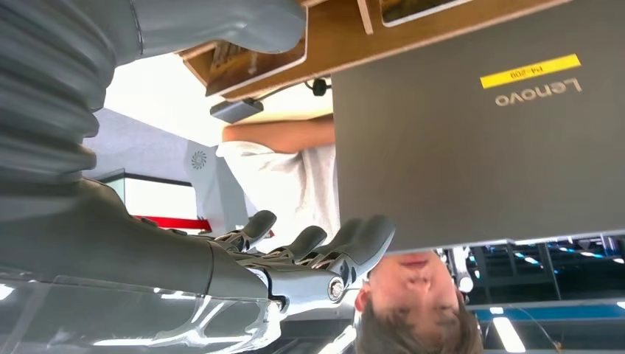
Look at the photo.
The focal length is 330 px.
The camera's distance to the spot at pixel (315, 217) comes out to 585 mm.
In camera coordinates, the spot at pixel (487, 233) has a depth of 246 mm.
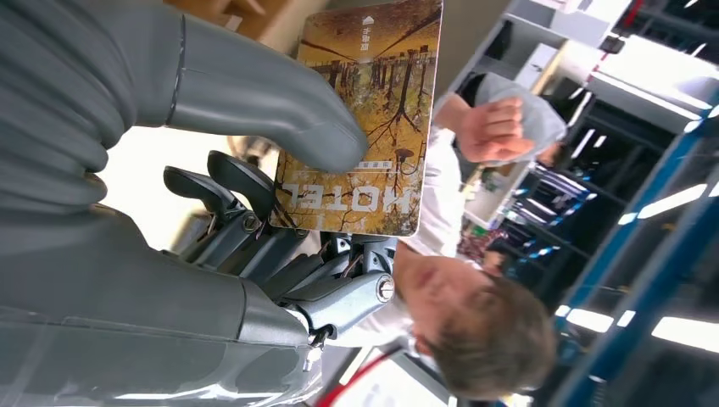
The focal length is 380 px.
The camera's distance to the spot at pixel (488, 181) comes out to 2938 mm.
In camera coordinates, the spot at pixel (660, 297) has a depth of 3541 mm.
